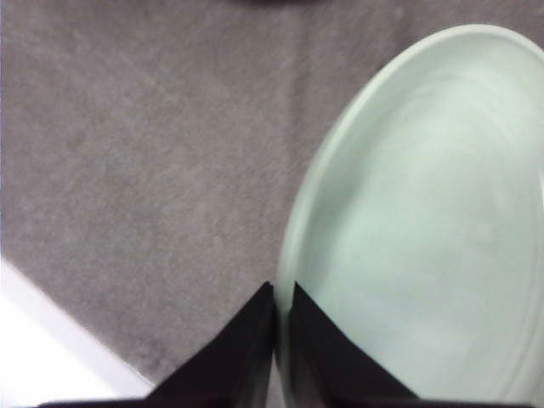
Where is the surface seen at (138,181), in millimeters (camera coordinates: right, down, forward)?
(-91, -14, 248)

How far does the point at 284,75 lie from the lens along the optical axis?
25.9cm

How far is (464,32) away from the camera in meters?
0.128

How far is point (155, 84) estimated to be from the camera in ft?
0.842

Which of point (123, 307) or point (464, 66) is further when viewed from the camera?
point (123, 307)

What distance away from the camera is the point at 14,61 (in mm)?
256

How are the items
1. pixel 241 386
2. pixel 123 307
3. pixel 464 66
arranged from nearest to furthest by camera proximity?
pixel 241 386
pixel 464 66
pixel 123 307

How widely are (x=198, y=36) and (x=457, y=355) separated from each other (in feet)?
0.790

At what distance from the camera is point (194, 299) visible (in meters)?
0.240

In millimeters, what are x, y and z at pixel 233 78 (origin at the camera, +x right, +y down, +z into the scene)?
(-31, -83, 258)

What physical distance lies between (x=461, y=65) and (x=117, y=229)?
0.209 meters

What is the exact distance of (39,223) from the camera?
9.59 inches

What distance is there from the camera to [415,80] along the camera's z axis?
133 millimetres

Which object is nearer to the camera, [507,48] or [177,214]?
[507,48]

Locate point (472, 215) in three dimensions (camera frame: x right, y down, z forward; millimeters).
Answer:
(80, 5, 160)

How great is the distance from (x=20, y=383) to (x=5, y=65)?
20.3 centimetres

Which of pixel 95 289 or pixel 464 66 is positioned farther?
pixel 95 289

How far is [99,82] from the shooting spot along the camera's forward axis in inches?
10.08

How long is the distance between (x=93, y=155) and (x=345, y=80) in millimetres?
173

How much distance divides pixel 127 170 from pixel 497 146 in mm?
208

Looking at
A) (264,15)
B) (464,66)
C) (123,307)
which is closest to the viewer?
(464,66)

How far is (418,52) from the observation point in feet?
0.404

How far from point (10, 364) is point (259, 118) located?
21.5cm
